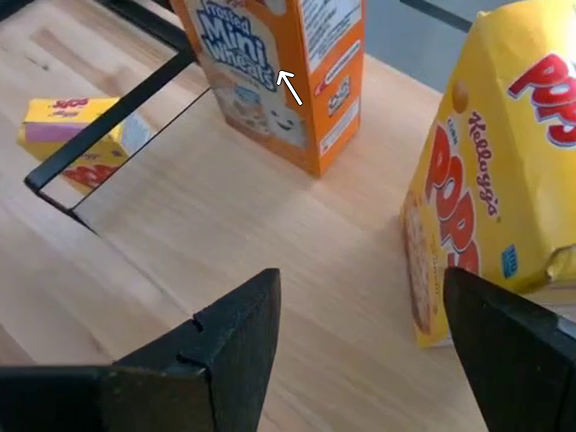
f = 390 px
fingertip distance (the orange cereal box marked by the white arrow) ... 9.4 cm
